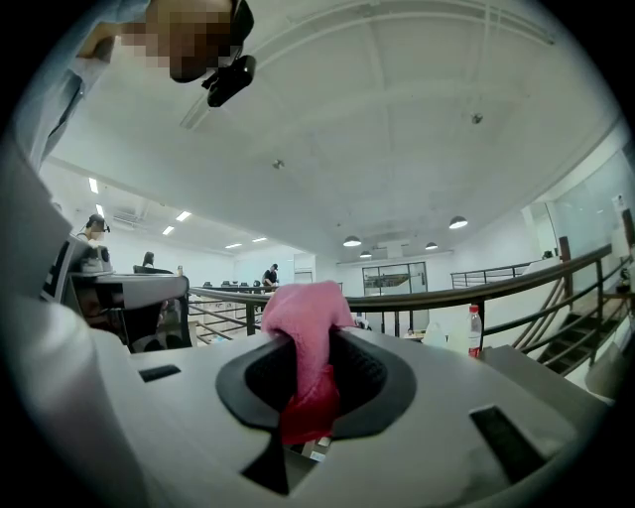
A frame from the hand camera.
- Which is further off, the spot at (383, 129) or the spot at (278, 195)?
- The spot at (278, 195).
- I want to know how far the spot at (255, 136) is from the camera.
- 216 cm.
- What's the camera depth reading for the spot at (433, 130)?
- 192 cm.
